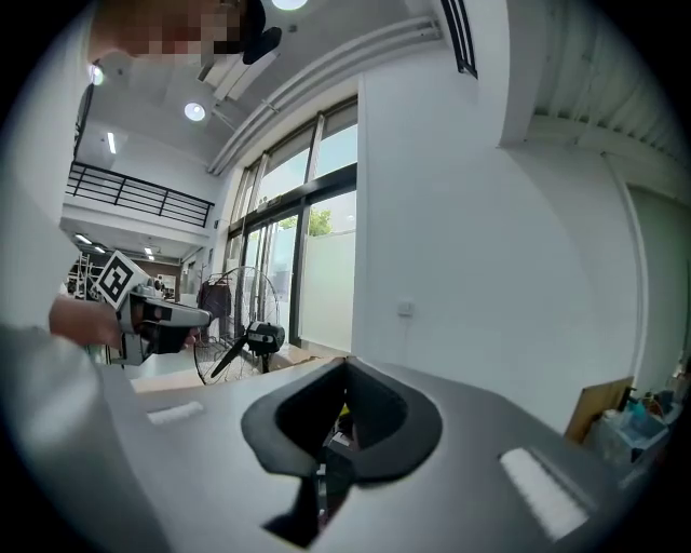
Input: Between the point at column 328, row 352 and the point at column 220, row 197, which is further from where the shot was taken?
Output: the point at column 220, row 197
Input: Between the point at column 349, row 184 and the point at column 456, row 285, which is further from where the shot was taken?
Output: the point at column 349, row 184
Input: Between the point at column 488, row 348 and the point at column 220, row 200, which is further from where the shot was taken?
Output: the point at column 220, row 200
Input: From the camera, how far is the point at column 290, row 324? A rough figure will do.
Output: 190 cm
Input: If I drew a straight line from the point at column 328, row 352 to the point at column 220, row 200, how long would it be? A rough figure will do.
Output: 449 cm
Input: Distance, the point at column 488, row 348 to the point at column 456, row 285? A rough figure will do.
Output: 42 cm
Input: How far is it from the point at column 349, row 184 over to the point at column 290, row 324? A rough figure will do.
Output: 176 cm
